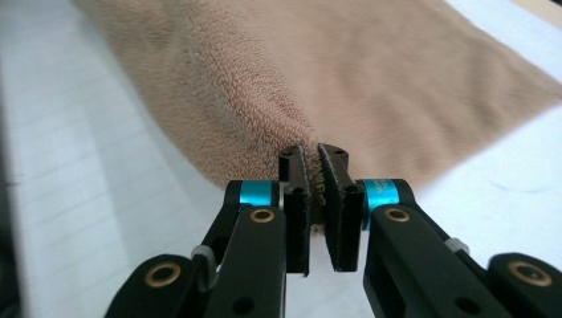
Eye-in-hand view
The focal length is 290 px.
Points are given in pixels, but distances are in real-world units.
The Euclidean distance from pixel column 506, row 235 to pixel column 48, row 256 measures 29.6 cm.
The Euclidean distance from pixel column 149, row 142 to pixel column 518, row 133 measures 29.4 cm.
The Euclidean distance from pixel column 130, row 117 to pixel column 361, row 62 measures 21.0 cm.
